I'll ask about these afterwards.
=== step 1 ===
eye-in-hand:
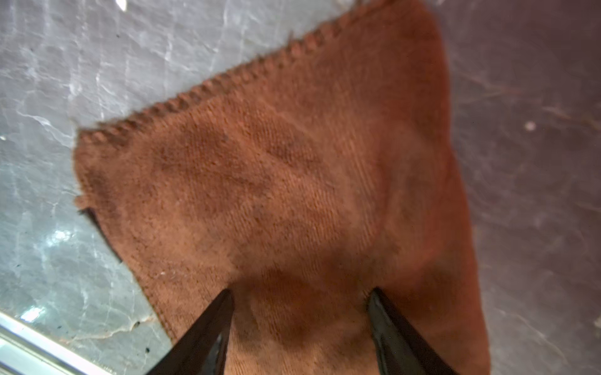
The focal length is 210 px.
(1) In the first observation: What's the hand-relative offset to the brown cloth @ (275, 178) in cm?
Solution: left: 0.9 cm, up: 5.3 cm, forward: 1.2 cm
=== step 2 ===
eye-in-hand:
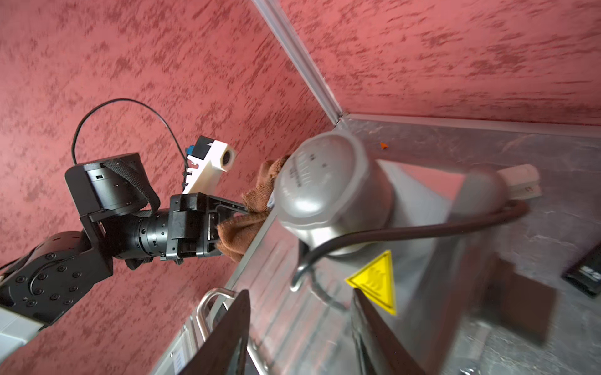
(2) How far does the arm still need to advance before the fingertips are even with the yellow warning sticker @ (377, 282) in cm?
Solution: 2.4 cm
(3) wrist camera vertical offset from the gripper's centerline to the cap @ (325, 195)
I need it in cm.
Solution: up: 2.9 cm
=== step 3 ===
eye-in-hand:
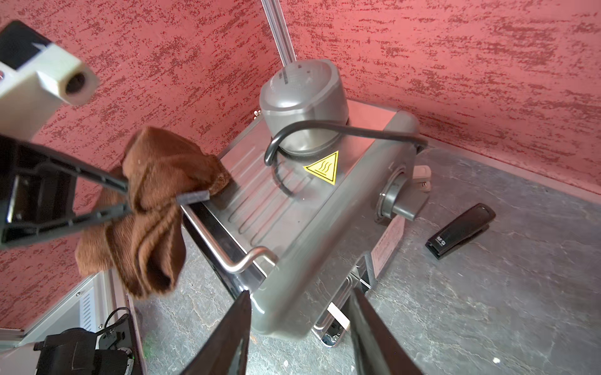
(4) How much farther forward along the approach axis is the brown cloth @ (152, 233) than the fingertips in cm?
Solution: 6.6 cm
